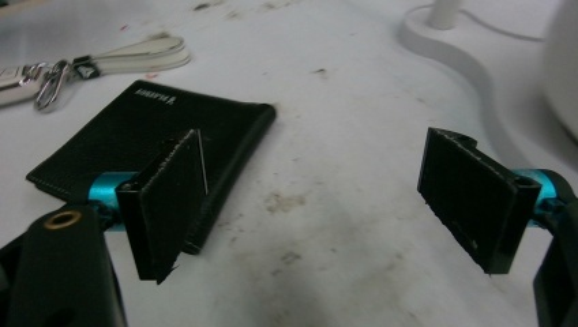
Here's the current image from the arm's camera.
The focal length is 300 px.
which is nearer, the spot at pixel x=221, y=195 or the spot at pixel x=64, y=70
the spot at pixel x=221, y=195
What is the distance between the camera and the spot at pixel x=346, y=284?
133 mm
Which is nearest the camera out of the spot at pixel x=256, y=76 and the spot at pixel x=134, y=281?
the spot at pixel x=134, y=281
Tell me how far it is between the spot at pixel x=331, y=126 and the spot at pixel x=256, y=76.
77 mm
Find the distance between the spot at pixel x=421, y=102 and the camera.
199 mm
In this picture, how far from the camera is the spot at pixel x=331, y=126?
192 mm
